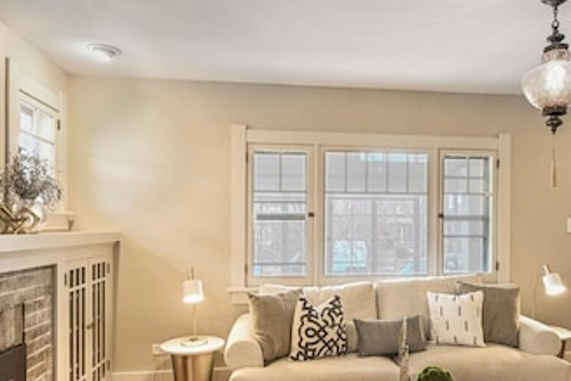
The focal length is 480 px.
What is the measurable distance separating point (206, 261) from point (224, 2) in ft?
6.69

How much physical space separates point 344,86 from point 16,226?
259cm

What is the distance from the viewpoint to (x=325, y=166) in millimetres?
4029

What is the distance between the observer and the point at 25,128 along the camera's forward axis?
341cm

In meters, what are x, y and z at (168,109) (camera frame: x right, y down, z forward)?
(-0.91, -0.63, 4.03)

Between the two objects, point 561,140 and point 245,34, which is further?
point 561,140

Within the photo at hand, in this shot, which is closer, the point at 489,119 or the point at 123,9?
the point at 123,9

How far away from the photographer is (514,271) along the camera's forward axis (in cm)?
405

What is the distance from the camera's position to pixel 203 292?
3801mm

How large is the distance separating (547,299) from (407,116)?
2.06 metres

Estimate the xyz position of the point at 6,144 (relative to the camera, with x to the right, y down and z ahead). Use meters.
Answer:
(-1.61, -0.25, 3.03)

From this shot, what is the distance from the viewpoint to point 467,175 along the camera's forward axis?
4.12m

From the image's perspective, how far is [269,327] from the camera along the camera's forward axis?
3129 mm

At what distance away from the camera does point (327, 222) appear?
13.1ft

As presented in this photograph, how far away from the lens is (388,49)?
3232 mm

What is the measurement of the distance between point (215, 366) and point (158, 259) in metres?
0.98

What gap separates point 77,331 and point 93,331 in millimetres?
283

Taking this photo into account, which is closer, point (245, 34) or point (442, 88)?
point (245, 34)

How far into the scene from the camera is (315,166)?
13.1 ft

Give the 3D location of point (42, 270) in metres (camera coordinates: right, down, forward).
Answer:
(-1.33, 0.45, 2.78)

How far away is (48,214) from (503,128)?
3662 mm
